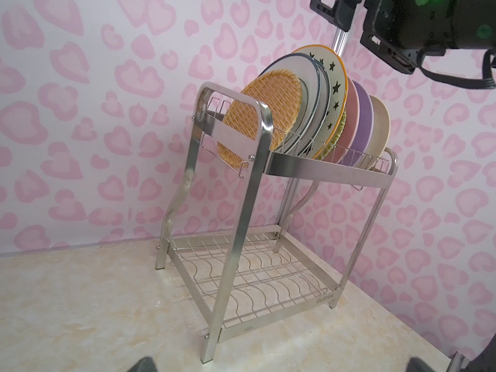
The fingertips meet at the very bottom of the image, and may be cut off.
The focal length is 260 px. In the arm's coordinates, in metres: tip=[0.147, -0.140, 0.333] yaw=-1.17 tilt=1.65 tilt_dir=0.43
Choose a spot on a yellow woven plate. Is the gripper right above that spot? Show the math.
Yellow woven plate: pixel (273, 88)
Where the gripper would land: below the picture
Gap right in the picture ≈ -0.046 m
Gap up in the picture ≈ 0.417 m
Picture right, in the arm's axes = (cos(yaw), sin(yaw)) = (cos(-1.17), sin(-1.17)) = (0.390, -0.921)
Picture up, in the arm's axes = (-sin(yaw), cos(yaw)) = (0.921, 0.390)
Move = gap right × picture right + gap up × picture up = -0.046 × (0.390, -0.921) + 0.417 × (0.921, 0.390) = (0.366, 0.205) m
Target = tip + move = (0.147, -0.140) + (0.366, 0.205) = (0.513, 0.065) m
Distance to move = √(0.366² + 0.205²) = 0.420 m
Lined up (within 0.02 m)? 0.420 ≥ 0.02, so no
